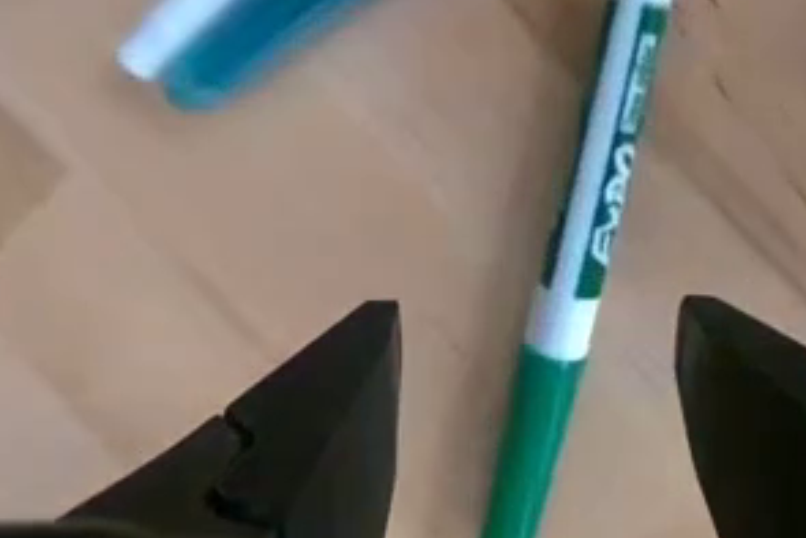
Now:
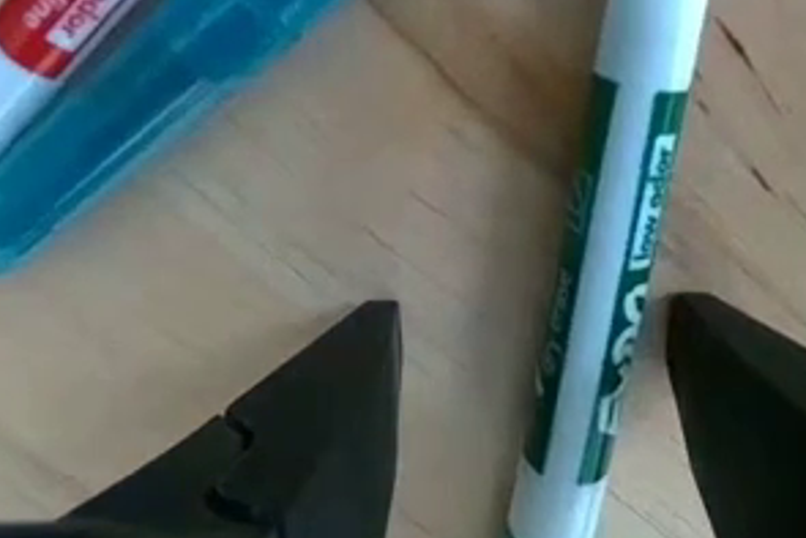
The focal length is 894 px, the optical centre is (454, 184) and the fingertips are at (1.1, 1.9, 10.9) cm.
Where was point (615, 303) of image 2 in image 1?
[608, 156]
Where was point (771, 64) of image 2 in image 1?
[732, 7]
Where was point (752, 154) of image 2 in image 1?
[716, 70]
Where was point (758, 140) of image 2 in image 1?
[720, 60]
